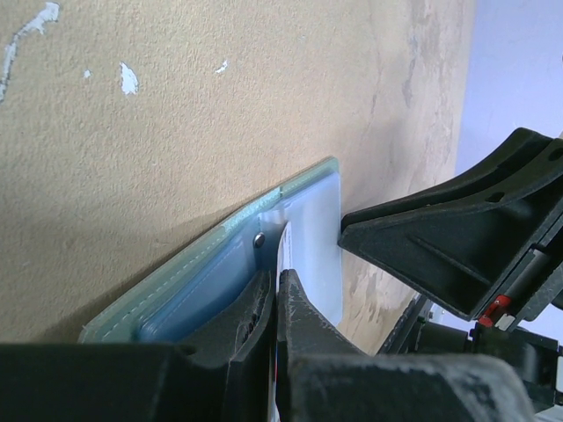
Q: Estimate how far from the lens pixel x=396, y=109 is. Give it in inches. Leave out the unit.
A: 11.6
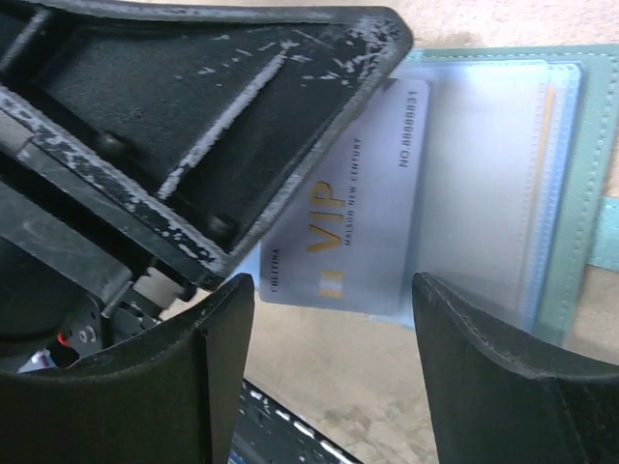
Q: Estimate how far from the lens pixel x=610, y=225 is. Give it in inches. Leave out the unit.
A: 4.6
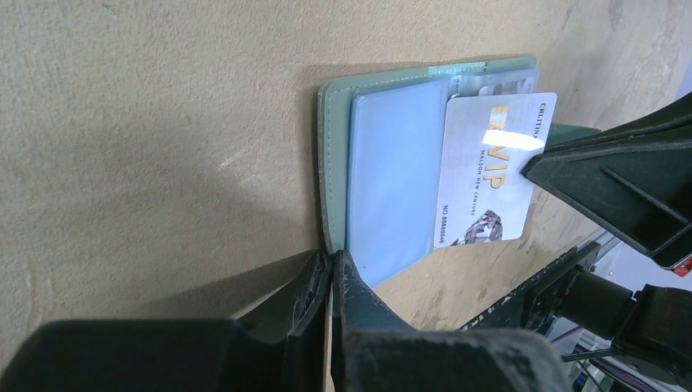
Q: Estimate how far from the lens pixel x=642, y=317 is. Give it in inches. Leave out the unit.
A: 13.7
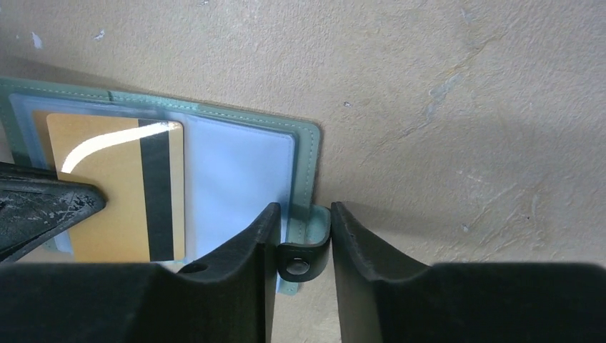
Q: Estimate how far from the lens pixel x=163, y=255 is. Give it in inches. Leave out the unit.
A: 6.8
